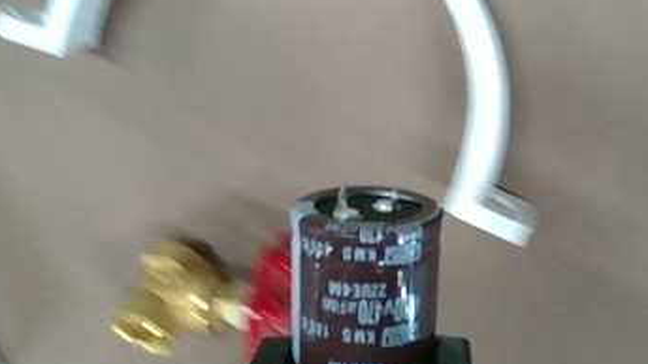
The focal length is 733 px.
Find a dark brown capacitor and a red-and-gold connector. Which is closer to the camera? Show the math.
Dark brown capacitor: pixel (364, 319), depth ≈ 13.9 cm
Red-and-gold connector: pixel (204, 291), depth ≈ 26.2 cm
Compare the depths: 13.9 < 26.2
Answer: dark brown capacitor
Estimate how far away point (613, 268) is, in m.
0.264
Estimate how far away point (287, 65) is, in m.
0.266
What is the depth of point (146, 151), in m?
0.283
